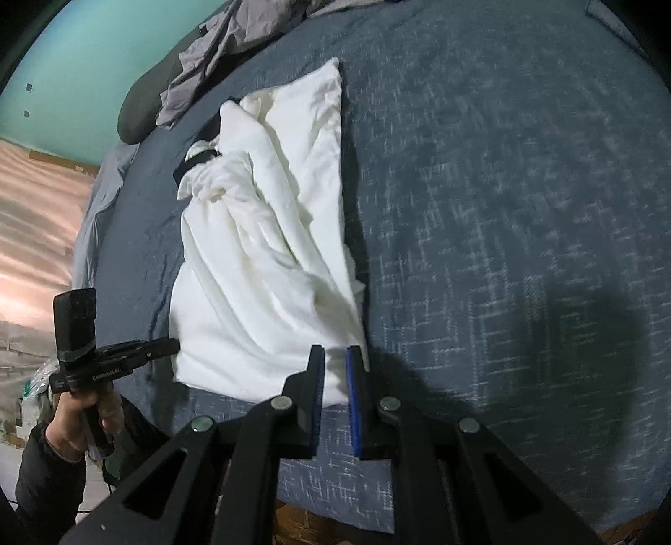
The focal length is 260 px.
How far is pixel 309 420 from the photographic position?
0.236 ft

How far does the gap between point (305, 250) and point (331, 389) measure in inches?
3.24

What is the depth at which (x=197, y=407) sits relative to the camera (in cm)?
22.3

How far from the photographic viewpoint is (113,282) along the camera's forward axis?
0.562 meters

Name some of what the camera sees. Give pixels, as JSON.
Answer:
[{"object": "grey garment", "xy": [218, 50]}, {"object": "dark pillow", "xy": [139, 105]}]

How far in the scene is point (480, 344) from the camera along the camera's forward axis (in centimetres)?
10.8

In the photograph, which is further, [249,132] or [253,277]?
[249,132]

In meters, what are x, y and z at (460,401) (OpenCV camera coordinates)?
(0.060, 0.055, 0.106)

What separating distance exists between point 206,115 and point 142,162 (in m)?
0.584

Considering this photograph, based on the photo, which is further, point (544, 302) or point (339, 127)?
point (339, 127)

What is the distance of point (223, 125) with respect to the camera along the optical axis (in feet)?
0.823

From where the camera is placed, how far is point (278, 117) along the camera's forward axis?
0.234 metres

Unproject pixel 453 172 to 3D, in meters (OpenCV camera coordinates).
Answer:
(0.073, -0.071, 0.136)

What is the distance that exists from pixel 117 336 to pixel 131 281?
6.21 inches

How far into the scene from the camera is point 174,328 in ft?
0.836

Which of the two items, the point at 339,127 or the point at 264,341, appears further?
the point at 339,127

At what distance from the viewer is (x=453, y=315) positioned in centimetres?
11.9

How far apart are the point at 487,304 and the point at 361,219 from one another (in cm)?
9.6
